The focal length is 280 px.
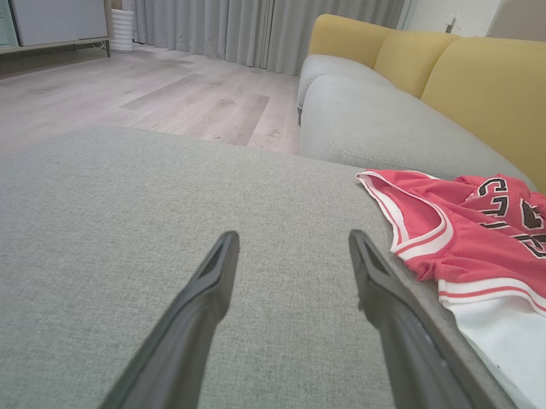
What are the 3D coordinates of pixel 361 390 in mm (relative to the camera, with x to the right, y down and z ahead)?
(52, 110, 153)

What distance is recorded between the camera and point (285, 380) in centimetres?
15.4

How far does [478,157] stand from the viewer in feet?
2.137

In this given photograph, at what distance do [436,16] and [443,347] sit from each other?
2885 mm

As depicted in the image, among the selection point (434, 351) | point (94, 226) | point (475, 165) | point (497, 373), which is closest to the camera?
point (434, 351)

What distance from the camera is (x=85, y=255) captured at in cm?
20.9

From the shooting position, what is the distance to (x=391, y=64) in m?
2.046

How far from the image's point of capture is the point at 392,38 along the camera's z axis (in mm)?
2146

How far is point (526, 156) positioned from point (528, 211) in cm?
61.3

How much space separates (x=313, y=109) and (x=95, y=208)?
92.4cm

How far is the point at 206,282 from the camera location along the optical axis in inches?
3.09

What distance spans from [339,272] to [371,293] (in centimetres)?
14.8

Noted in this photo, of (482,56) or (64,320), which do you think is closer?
(64,320)

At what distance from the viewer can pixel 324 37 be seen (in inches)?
97.60

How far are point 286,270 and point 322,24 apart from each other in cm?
281.9

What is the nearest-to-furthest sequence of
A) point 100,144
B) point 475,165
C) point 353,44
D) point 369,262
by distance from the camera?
point 369,262
point 100,144
point 475,165
point 353,44

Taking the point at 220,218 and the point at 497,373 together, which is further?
the point at 220,218

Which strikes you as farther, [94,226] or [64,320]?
[94,226]

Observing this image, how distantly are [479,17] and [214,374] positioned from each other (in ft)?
7.474

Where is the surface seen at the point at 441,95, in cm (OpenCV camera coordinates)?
(80.0, -52.4, 127.3)

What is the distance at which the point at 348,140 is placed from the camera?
0.641 meters

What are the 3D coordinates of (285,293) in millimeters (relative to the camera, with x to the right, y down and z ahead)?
(9, 65, 200)

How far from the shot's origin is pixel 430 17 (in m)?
2.256
